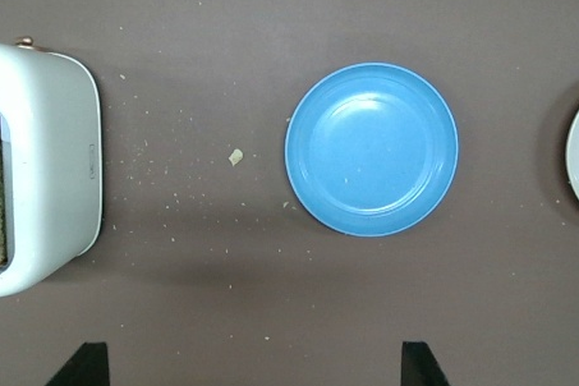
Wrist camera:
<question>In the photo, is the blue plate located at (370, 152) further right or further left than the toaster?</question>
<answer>Right</answer>
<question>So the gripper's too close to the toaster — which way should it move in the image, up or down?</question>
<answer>Down</answer>
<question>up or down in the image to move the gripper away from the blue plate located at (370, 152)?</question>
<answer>Down</answer>
